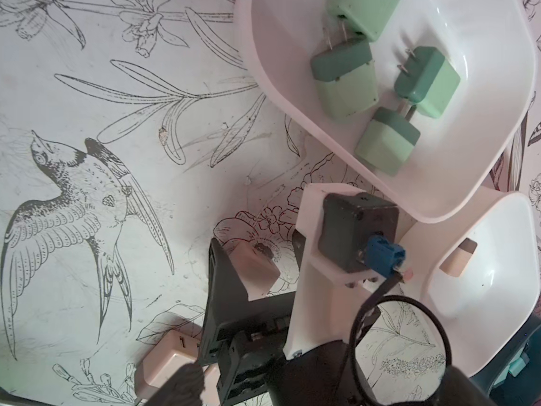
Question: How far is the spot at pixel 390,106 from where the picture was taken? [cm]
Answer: 27.5 centimetres

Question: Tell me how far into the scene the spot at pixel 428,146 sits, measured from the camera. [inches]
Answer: 11.9 inches

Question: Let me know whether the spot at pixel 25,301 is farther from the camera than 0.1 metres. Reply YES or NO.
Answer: YES

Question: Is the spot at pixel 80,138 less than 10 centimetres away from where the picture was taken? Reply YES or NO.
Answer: NO

